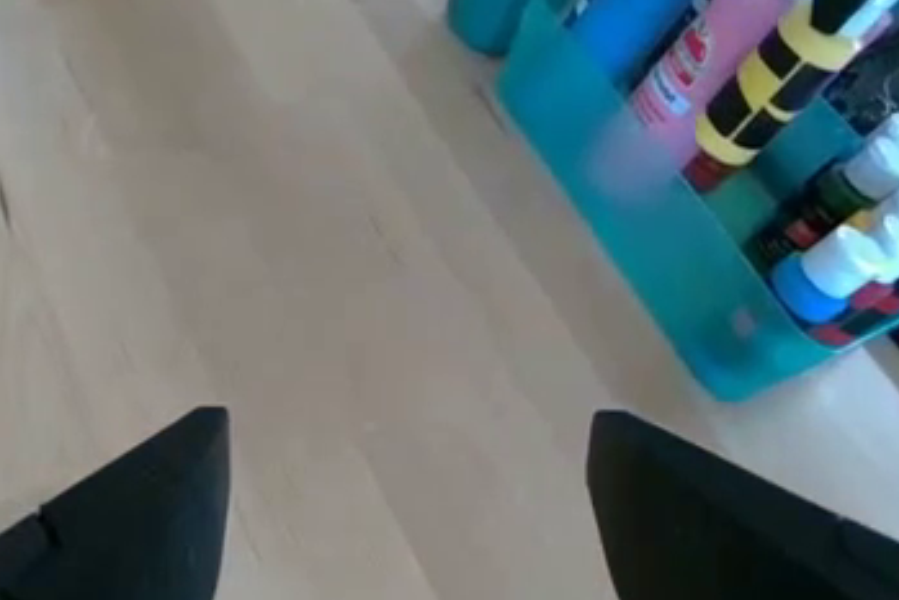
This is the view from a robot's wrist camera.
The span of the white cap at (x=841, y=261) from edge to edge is three centimetres.
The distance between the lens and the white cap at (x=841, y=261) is thirty-seven centimetres.
